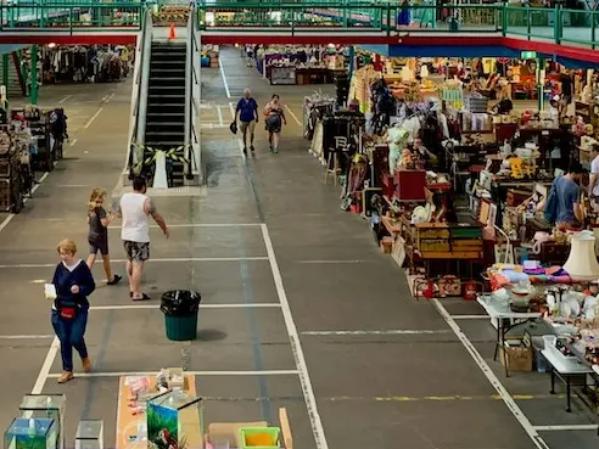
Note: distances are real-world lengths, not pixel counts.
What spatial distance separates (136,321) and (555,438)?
5587 mm

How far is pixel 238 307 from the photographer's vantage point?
1521 cm

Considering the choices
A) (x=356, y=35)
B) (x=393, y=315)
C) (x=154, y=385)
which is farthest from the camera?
(x=356, y=35)

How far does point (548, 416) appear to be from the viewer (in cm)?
1120

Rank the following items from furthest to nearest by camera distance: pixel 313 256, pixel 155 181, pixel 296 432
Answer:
pixel 155 181, pixel 313 256, pixel 296 432

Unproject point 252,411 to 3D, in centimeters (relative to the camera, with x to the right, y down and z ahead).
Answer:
(-45, 175, 1116)

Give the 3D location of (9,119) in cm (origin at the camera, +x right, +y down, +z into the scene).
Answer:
(-699, -251, 2777)

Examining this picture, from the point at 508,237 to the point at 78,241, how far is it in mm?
7141

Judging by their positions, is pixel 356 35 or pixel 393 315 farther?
pixel 356 35

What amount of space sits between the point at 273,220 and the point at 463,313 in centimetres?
697

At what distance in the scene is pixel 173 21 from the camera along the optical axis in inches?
1263

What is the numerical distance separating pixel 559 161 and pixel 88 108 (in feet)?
78.4

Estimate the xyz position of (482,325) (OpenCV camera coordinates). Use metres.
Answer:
(2.16, 1.19, 14.43)

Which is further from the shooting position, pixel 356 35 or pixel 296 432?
pixel 356 35

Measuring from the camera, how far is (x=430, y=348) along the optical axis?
13.4 m

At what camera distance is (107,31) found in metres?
31.7

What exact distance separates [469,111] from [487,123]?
5.00 ft

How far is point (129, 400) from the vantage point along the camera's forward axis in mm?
8182

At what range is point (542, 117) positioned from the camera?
1151 inches

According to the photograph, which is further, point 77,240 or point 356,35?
point 356,35

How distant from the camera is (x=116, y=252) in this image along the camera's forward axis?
1837 centimetres

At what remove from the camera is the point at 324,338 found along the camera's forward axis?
45.0 ft

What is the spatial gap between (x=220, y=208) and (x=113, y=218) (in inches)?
101
